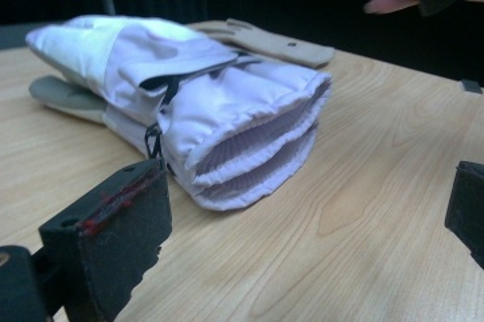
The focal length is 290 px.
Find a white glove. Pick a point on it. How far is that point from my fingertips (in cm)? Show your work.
Where the fingertips would meet: pixel (305, 180), depth ≈ 11.4 cm
White glove: pixel (234, 116), depth ≈ 16.0 cm
Forward = object depth - fingertip depth = 16.0 - 11.4 = 4.6 cm
Right of the fingertips ≈ -3.5 cm
Down from the fingertips ≈ -3.2 cm
Distance = √(forward² + right² + down²) = √(4.6² + (-3.5)² + (-3.2)²) = 6.6 cm
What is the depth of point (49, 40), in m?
0.230
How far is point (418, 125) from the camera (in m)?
0.288
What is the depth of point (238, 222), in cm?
17.1
